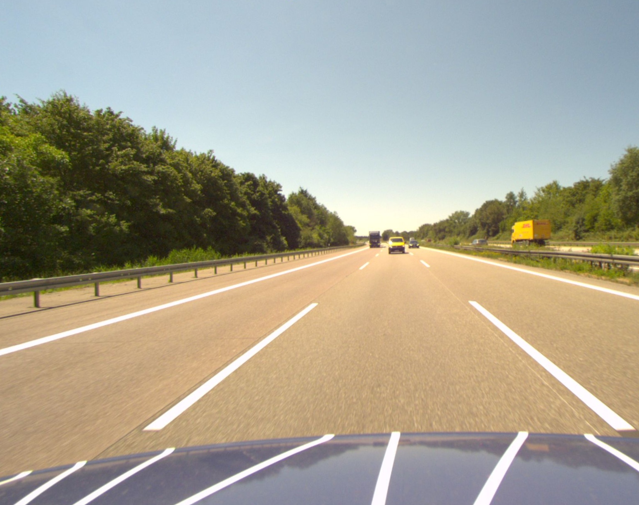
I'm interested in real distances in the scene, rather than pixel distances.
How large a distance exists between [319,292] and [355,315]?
417 cm

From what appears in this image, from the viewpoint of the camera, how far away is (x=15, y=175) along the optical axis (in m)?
20.5

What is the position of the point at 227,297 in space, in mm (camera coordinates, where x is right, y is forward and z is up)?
(-2684, 12732, -1399)

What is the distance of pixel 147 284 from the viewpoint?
1848cm

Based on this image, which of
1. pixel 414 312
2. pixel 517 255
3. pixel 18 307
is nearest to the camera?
pixel 414 312

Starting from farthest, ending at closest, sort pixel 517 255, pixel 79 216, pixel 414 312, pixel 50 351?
pixel 79 216 → pixel 517 255 → pixel 414 312 → pixel 50 351

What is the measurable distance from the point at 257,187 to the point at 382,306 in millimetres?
49494

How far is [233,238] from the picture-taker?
152 ft

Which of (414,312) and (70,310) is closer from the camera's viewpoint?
(414,312)

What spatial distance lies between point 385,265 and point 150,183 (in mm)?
18009

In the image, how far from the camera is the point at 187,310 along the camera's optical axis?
10536 millimetres

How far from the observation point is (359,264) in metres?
25.6

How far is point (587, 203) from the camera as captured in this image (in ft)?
171

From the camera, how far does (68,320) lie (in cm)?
1021

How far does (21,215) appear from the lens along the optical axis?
20.2 metres

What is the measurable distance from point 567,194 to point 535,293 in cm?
7126

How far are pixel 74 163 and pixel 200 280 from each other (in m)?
14.0

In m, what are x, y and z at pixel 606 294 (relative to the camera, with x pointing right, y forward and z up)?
(7.66, 8.70, -1.15)

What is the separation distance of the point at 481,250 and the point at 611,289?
24737mm

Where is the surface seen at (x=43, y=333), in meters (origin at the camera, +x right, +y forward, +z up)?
(-5.27, 8.84, -1.60)

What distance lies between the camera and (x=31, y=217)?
69.3 ft

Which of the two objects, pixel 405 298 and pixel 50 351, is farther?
pixel 405 298

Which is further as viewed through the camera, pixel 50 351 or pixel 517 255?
pixel 517 255
